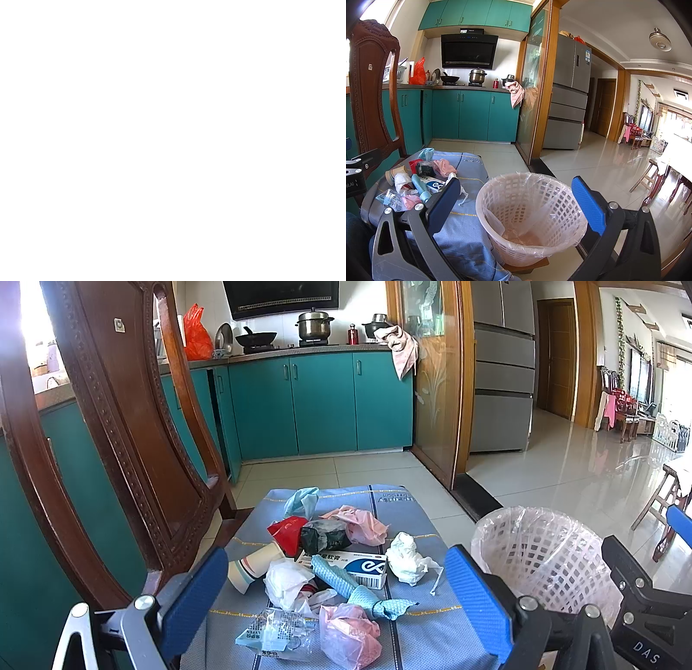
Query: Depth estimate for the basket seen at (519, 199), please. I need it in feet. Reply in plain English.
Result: Depth: 1.4 feet.
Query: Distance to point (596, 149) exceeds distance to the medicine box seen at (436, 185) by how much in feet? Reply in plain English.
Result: About 6.9 feet.
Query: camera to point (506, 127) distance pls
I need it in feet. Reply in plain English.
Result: I'd estimate 6.3 feet.
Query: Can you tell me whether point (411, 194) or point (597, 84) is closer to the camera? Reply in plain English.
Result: Going with point (411, 194).
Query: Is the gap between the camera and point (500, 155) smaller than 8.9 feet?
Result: yes
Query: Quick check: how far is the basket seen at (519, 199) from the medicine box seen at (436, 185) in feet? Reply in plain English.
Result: approx 0.9 feet
